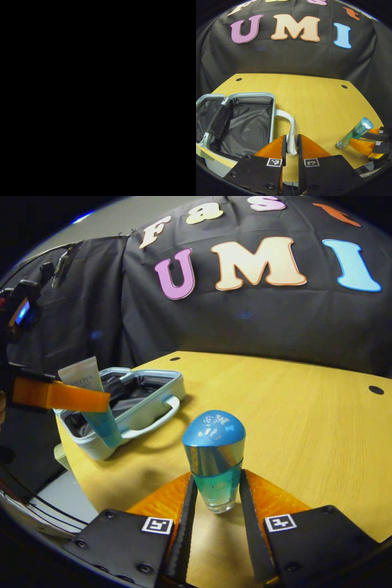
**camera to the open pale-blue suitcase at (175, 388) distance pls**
The open pale-blue suitcase at (175, 388) appears at a camera distance of 450 mm.

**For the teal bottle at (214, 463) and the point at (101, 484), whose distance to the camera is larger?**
Seen from the camera, of the teal bottle at (214, 463) and the point at (101, 484) the further one is the point at (101, 484).

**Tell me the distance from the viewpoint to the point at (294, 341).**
The distance from the camera to the point at (294, 341) is 586 mm.

